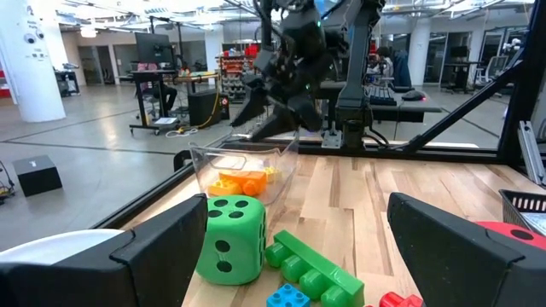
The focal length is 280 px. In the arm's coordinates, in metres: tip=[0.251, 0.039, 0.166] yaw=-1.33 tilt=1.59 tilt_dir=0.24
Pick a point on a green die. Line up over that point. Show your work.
Green die: at (229, 239)
Where the gripper would land: below the image
Error right in the image ≈ -0.064 m
Error up in the image ≈ 0.155 m
Image right, in the arm's axes = (cos(yaw), sin(yaw)) = (cos(-1.33), sin(-1.33)) = (0.238, -0.971)
Image up, in the arm's axes = (-sin(yaw), cos(yaw)) = (0.971, 0.238)
Move = error right × image right + error up × image up = -0.064 × (0.238, -0.971) + 0.155 × (0.971, 0.238) = (0.135, 0.099) m
New position = tip + move = (0.251, 0.039) + (0.135, 0.099) = (0.386, 0.138) m
Distance to move = √(0.135² + 0.099²) = 0.167 m
Lined up before the move (within 0.02 m)? 0.167 ≥ 0.02, so no
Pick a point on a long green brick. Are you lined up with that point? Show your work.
Long green brick: at (311, 269)
Where the gripper would land: below the image
Error right in the image ≈ 0.026 m
Error up in the image ≈ 0.151 m
Image right, in the arm's axes = (cos(yaw), sin(yaw)) = (cos(-1.33), sin(-1.33)) = (0.238, -0.971)
Image up, in the arm's axes = (-sin(yaw), cos(yaw)) = (0.971, 0.238)
Move = error right × image right + error up × image up = 0.026 × (0.238, -0.971) + 0.151 × (0.971, 0.238) = (0.153, 0.011) m
New position = tip + move = (0.251, 0.039) + (0.153, 0.011) = (0.404, 0.050) m
Distance to move = √(0.153² + 0.011²) = 0.153 m
Lined up (within 0.02 m)? 0.153 ≥ 0.02, so no
